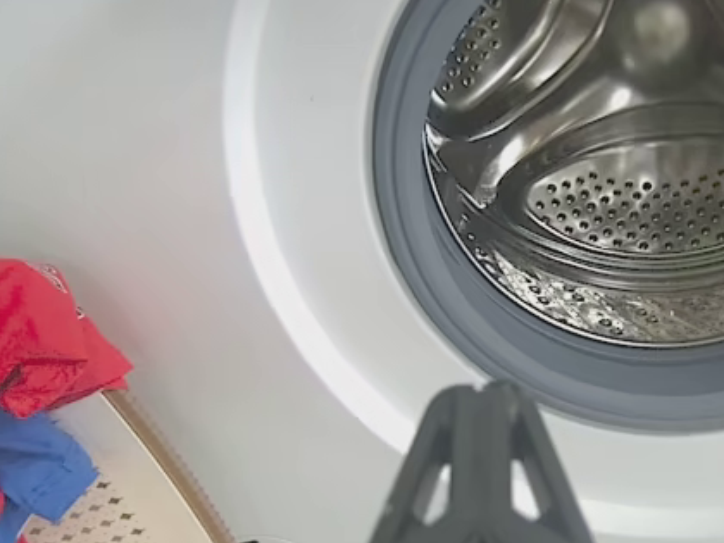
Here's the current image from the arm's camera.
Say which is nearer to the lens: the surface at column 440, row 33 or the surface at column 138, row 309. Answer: the surface at column 440, row 33
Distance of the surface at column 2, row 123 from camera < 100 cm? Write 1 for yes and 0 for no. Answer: 1
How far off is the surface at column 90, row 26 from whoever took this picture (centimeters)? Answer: approximately 49.9 cm
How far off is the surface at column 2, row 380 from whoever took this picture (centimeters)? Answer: approximately 48.0 cm
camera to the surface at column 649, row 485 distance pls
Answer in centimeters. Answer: approximately 54.3 cm
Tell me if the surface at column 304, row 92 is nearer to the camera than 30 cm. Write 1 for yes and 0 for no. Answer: 0
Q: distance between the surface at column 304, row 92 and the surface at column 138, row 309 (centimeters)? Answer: approximately 18.9 cm
